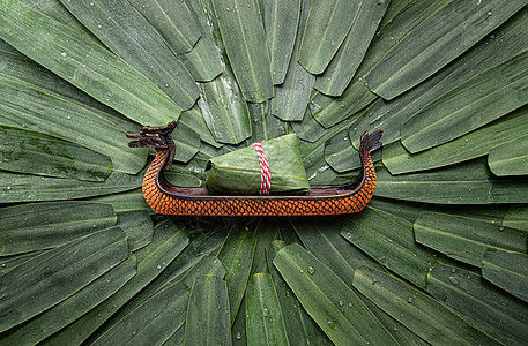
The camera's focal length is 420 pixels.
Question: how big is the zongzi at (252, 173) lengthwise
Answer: 8.3 cm.

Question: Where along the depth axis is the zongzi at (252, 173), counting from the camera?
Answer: 35.8 cm.

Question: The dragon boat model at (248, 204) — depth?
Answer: 36.0 cm.

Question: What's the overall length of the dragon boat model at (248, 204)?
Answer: 20.0 cm.

